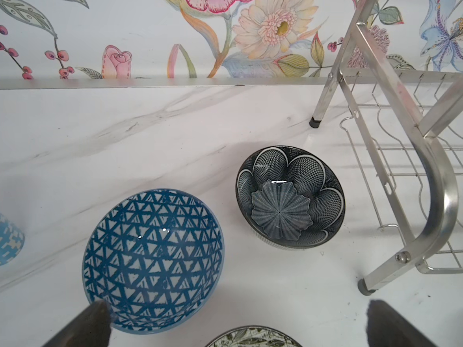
I need to move sideways to line up with the rack at pixel <442, 190>, and the move is six inches to the right.
The blue lattice bowl at pixel <153, 260> lies roughly eight inches from the fingertips.
In camera coordinates, the rack at pixel <442, 190> has a depth of seven inches.
